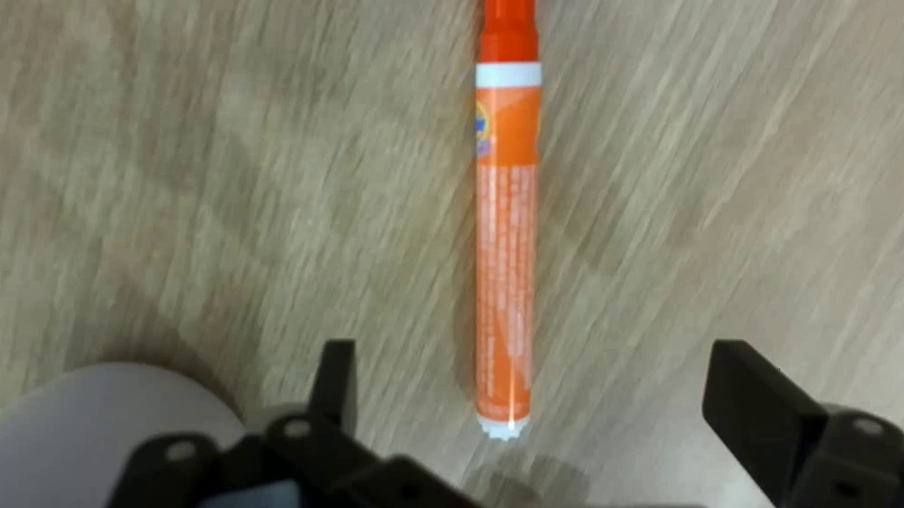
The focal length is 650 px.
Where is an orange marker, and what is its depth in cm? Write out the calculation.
Location: (510, 54)
Edges: (476, 203), (535, 204)
Size in the image = √((535 − 476)² + (204 − 203)²) = 59 px
Actual size ≈ 1.5 cm
Depth = focal length × actual size / size in the image = 650 × 1.5 / 59 = 16.5 cm
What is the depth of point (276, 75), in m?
0.167
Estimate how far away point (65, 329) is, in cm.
19.0
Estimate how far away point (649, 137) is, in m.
0.174
